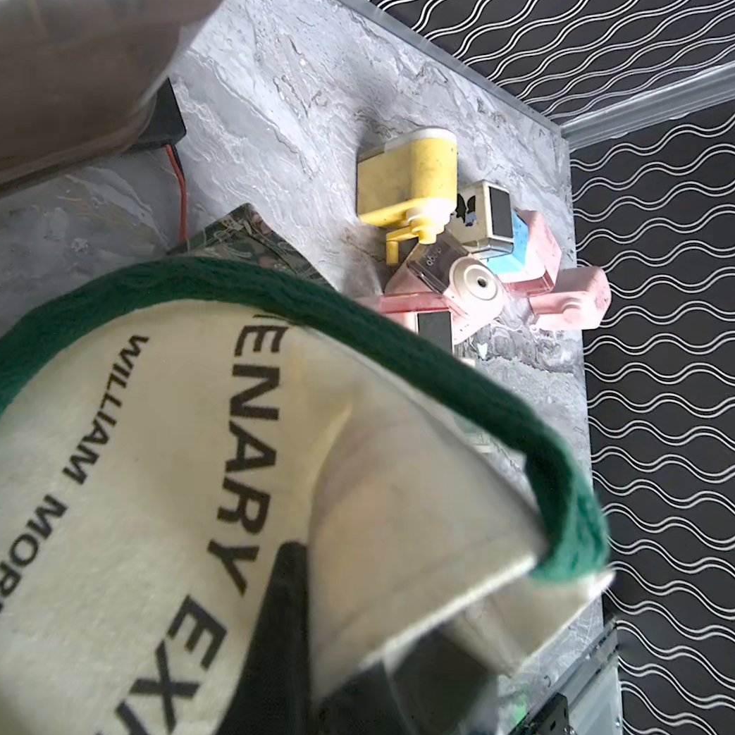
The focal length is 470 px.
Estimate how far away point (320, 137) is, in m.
0.406
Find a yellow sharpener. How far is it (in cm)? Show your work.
Position in the image: (407, 170)
Edge pixels: (357, 196), (456, 196)
Apparent size = 456 - 357 = 99 px
True size ≈ 8.6 cm
Depth = focal length · true size / apparent size = 470 · 8.6 / 99 = 40.8 cm
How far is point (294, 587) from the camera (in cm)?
8.2
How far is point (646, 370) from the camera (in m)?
0.720
